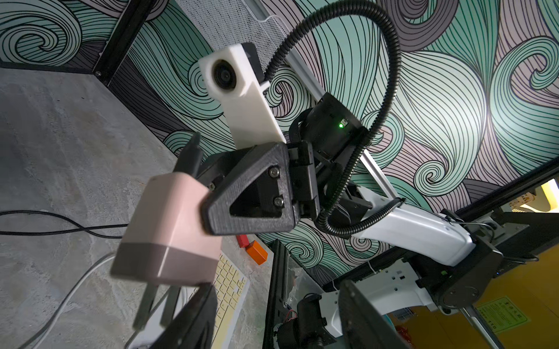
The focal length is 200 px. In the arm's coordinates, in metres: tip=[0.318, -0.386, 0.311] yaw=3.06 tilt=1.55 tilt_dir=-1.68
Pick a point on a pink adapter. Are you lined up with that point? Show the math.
Pink adapter: at (169, 223)
Going straight down, the gripper lands: below the picture
Offset right in the picture ≈ -0.056 m
Offset up in the picture ≈ 0.003 m
Picture right, in the arm's axes = (cos(yaw), sin(yaw)) = (cos(3.06), sin(3.06)) = (-0.997, 0.082)
Picture up, in the arm's axes = (-sin(yaw), cos(yaw)) = (-0.082, -0.997)
Move = offset right × picture right + offset up × picture up = -0.056 × (-0.997, 0.082) + 0.003 × (-0.082, -0.997) = (0.056, -0.008) m
Target = tip + move = (0.318, -0.386) + (0.056, -0.008) = (0.374, -0.394) m
Distance to move = √(0.056² + (-0.008)²) = 0.057 m
Lined up (within 0.02 m)? 0.057 ≥ 0.02, so no
